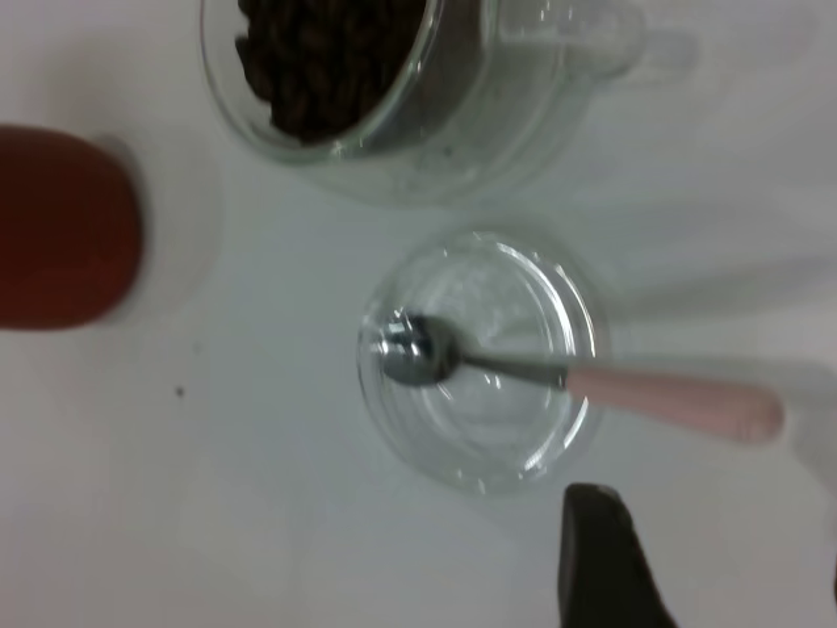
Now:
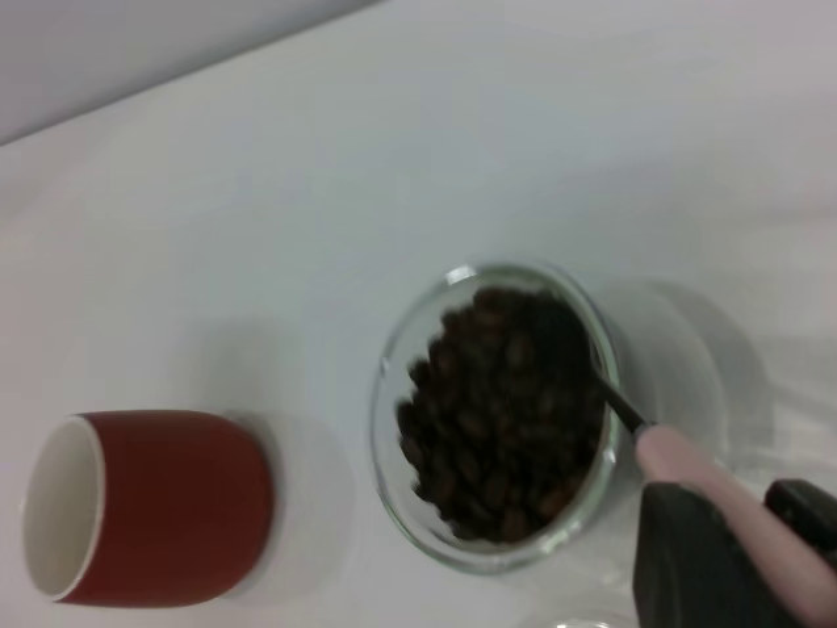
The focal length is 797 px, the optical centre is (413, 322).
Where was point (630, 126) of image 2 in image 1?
out of view
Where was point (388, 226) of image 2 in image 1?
out of view
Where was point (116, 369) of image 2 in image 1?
out of view
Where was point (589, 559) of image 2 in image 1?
[449, 183]
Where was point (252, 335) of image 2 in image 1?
[97, 61]
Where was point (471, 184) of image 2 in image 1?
out of view
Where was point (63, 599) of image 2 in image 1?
out of view
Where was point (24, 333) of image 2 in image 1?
out of view
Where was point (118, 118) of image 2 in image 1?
out of view
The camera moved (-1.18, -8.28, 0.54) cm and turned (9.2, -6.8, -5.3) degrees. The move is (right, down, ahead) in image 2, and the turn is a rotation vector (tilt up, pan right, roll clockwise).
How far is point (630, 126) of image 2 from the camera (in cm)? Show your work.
Same point in image 1: out of view, so can't triangulate
Depth ~ 30.0 cm
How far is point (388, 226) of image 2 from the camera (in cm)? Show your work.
Same point in image 1: out of view, so can't triangulate
Depth ~ 37.8 cm
